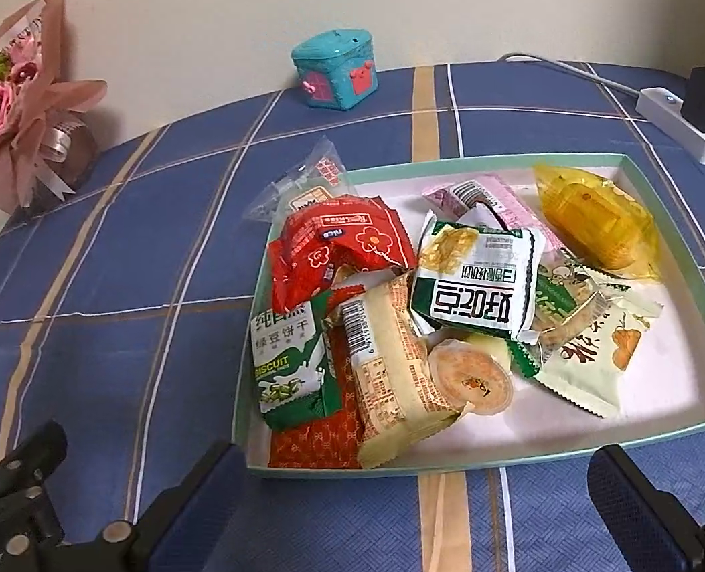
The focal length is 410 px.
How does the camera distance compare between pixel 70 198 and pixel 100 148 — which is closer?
pixel 70 198

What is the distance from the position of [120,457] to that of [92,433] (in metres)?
0.044

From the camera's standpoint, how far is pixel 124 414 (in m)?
0.272

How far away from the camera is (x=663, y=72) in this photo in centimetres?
42.8

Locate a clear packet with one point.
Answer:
(300, 181)

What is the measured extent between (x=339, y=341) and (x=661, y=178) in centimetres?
32.4

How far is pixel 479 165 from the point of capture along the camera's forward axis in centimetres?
31.0

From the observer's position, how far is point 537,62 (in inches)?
18.51

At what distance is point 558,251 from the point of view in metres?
0.238

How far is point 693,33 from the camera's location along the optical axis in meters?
0.365

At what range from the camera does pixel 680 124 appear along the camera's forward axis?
30.8 centimetres

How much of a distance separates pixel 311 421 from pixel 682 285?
0.845ft

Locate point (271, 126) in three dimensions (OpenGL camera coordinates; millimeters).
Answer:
(-105, 199, -480)

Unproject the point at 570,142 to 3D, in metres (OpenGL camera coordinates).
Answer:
(0.205, 0.145, -0.341)

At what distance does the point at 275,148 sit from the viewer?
43.5cm

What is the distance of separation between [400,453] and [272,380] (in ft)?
0.261

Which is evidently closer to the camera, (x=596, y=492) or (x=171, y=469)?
(x=596, y=492)

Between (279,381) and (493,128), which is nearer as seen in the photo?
(279,381)
